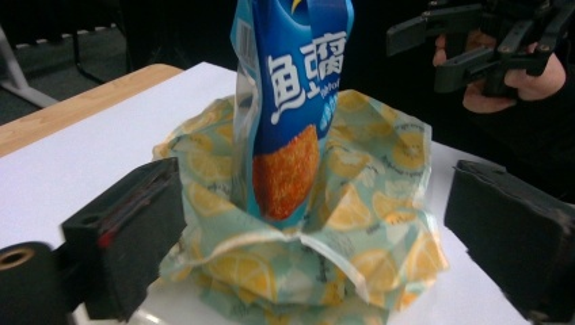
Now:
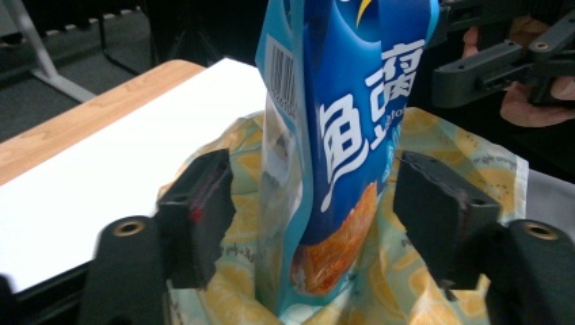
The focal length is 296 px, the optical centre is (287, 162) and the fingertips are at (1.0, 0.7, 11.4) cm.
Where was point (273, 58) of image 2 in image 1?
[241, 34]
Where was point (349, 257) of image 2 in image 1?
[299, 185]
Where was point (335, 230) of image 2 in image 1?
[283, 145]
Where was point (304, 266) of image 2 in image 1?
[263, 178]
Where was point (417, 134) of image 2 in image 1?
[355, 112]
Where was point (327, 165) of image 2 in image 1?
[275, 96]
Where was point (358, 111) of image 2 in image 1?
[296, 68]
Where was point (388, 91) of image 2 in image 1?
[324, 67]
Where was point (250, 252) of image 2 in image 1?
[226, 188]
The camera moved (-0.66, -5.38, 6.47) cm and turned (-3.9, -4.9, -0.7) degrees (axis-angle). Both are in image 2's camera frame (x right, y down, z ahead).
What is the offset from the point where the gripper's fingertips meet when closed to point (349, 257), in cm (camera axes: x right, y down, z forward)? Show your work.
Match in image 1: (299, 185)
Lens distortion: small
Without the rotation = (299, 185) rotated by (3.9, 4.9, 0.7) degrees = (324, 165)
Disparity in y = 165 - 257 = -92 px
Pixels from centre = 165 - 162 = 3 px
Depth = (focal length · move down - pixels from centre · move ahead) / disparity = (296 · (-5.38) - 3 · 6.47) / (-92) = (-1592.48 - 19.41) / (-92) = -1611.89 / (-92) = 17.5 cm
Right of the camera = (x - centre x) · depth / focal length = (349 - 287) · 17.5 / 296 = 3.7 cm
Down from the camera = (y - centre y) · depth / focal length = (257 - 162) · 17.5 / 296 = 5.6 cm
From the fingertips = (right, down, depth) - fingertips = (3.7, 5.6, 17.5) - (1.0, 0.7, 11.4) = (2.7, 4.9, 6.1) cm
Would closing now pinch that exact spot? no
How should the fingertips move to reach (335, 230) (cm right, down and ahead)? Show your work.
Match in image 1: (283, 145)
Lens distortion: small
Without the rotation = (283, 145) rotated by (3.9, 4.9, 0.7) degrees = (309, 125)
Disparity in y = 125 - 230 = -105 px
Pixels from centre = 125 - 162 = -37 px
Depth = (focal length · move down - pixels from centre · move ahead) / disparity = (296 · (-5.38) - (-37) · 6.47) / (-105) = (-1592.48 - (-239.39)) / (-105) = -1353.09 / (-105) = 12.9 cm
Right of the camera = (x - centre x) · depth / focal length = (335 - 287) · 12.9 / 296 = 2.1 cm
Down from the camera = (y - centre y) · depth / focal length = (230 - 162) · 12.9 / 296 = 3.0 cm
From the fingertips = (right, down, depth) - fingertips = (2.1, 3.0, 12.9) - (1.0, 0.7, 11.4) = (1.1, 2.3, 1.5) cm
Would closing now pinch that exact spot? no
